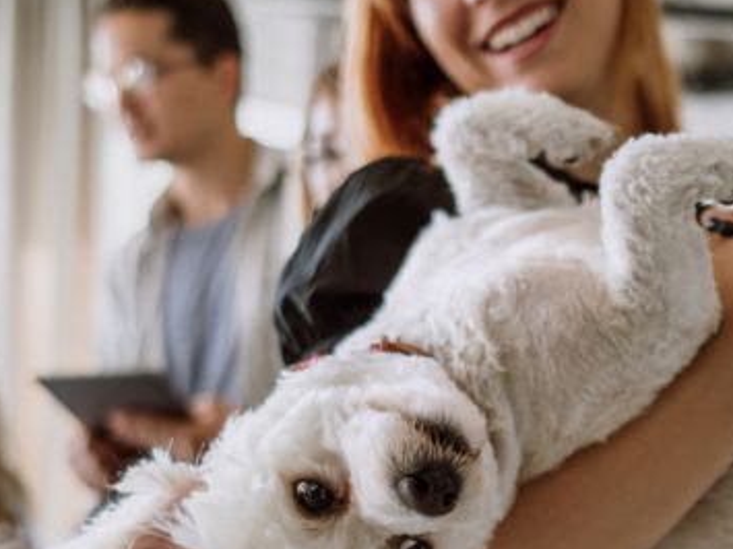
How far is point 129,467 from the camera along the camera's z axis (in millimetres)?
497

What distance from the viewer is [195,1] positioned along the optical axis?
2.03 metres

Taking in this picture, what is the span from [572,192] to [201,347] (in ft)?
4.22

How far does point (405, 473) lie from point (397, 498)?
0.4 inches

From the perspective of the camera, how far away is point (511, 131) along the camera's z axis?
61 cm

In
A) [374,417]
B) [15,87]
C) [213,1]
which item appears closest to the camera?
[374,417]

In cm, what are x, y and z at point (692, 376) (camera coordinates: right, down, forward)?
(17, 5, 55)

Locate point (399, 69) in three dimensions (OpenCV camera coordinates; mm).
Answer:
(27, -161, 849)

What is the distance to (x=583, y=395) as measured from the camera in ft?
1.75

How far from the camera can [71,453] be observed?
5.47 feet

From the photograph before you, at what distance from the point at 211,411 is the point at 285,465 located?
40.7 inches

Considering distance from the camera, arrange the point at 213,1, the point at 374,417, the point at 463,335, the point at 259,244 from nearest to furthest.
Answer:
the point at 374,417, the point at 463,335, the point at 259,244, the point at 213,1

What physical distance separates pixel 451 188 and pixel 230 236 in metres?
1.24

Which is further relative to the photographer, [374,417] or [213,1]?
[213,1]

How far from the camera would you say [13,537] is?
1.31 metres

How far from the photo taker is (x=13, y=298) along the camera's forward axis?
3.06 m

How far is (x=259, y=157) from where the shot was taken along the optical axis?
204 cm

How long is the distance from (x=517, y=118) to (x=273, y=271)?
43.0 inches

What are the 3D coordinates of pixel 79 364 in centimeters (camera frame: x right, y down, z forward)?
(-83, 26, 321)

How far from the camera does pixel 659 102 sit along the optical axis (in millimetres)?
875

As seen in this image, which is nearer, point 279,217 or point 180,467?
point 180,467

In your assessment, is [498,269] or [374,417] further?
[498,269]

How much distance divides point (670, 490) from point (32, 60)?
9.56ft
